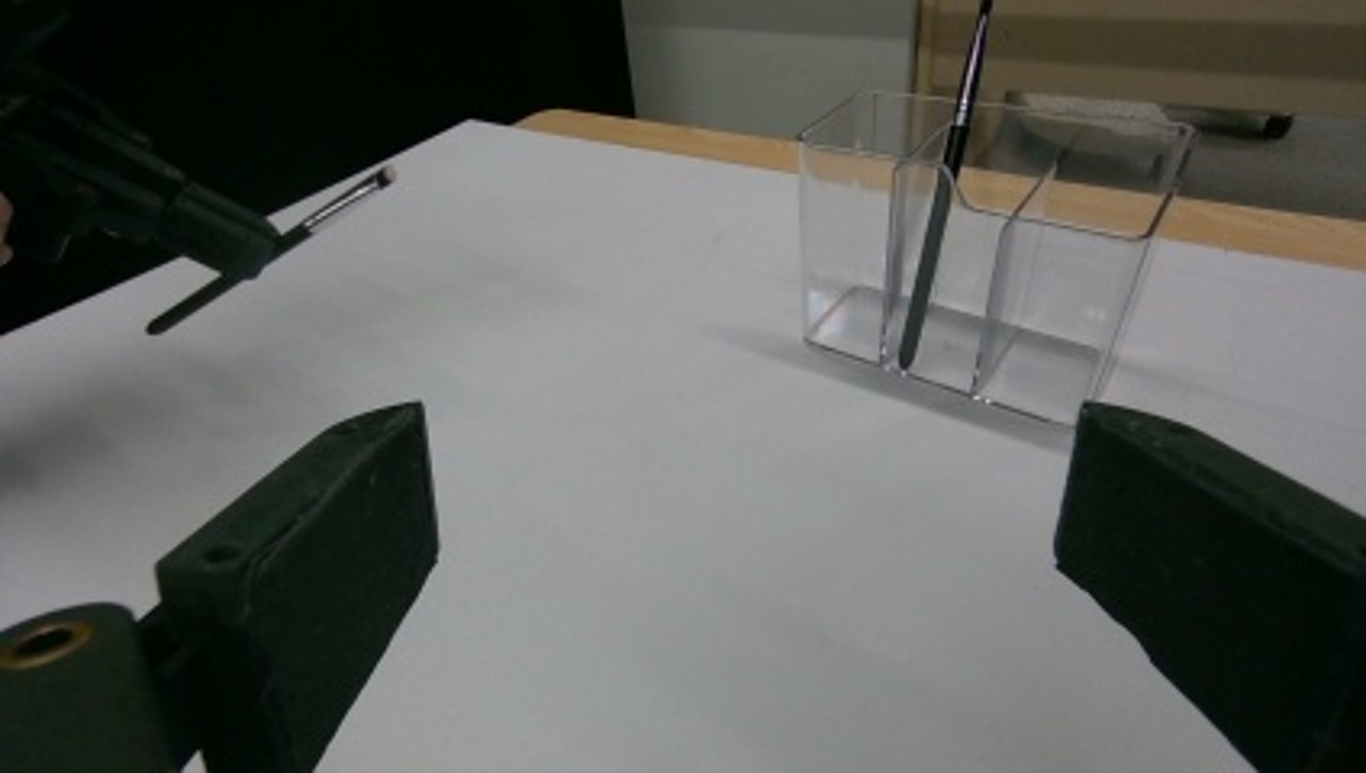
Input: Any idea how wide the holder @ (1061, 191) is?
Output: 12.6 cm
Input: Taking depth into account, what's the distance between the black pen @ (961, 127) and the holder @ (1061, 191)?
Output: 4.8 cm
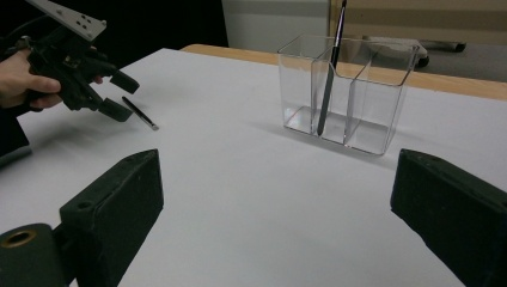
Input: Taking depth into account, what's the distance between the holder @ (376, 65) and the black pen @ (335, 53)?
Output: 4.6 cm
